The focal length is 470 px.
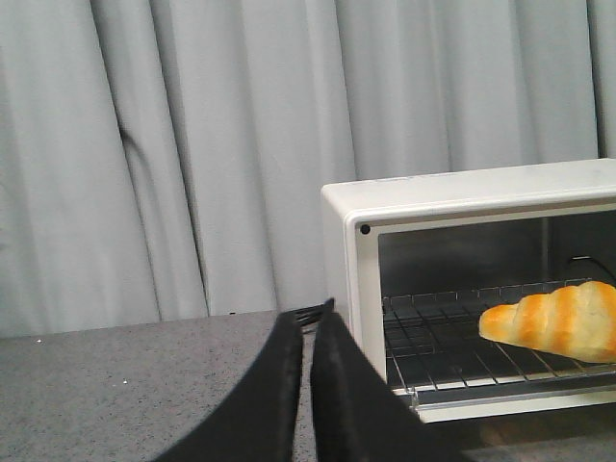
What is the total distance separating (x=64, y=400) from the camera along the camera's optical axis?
0.531m

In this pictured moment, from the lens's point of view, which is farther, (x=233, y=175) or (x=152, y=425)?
(x=233, y=175)

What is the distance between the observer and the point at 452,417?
0.377 metres

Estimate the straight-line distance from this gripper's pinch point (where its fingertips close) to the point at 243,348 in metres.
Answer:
0.520

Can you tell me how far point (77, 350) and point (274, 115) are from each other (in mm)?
426

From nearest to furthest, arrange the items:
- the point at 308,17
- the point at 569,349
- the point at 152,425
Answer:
the point at 569,349 → the point at 152,425 → the point at 308,17

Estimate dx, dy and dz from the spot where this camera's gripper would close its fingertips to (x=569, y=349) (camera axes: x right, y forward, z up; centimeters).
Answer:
(19.9, 24.9, -7.2)

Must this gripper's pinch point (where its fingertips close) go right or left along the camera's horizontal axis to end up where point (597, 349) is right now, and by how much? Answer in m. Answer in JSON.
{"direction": "right", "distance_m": 0.215}

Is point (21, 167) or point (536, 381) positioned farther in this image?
point (21, 167)

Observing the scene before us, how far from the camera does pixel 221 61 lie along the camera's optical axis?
669 mm

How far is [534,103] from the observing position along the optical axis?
737 mm

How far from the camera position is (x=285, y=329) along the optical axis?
0.324 feet

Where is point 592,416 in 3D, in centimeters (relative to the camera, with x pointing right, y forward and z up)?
(24.5, 41.4, -17.7)

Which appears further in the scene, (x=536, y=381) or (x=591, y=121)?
(x=591, y=121)

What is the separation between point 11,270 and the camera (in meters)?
0.705

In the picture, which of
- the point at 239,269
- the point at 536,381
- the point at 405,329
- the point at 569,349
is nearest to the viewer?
the point at 569,349

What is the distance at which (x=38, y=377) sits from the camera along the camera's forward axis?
23.25 inches

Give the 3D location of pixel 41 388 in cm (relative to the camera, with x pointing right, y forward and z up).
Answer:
(-31.3, 56.3, -20.8)

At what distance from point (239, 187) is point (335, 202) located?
29.1 centimetres

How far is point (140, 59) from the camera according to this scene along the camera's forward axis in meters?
0.662

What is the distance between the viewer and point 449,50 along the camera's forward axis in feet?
2.301

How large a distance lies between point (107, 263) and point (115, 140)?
0.598ft

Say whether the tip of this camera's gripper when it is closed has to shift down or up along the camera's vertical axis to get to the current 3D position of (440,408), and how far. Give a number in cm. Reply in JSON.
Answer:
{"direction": "down", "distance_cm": 12.5}

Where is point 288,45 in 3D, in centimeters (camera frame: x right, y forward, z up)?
(-2.9, 67.9, 23.7)

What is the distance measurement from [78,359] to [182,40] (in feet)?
1.476

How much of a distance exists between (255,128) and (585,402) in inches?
20.41

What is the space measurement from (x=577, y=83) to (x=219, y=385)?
2.193 ft
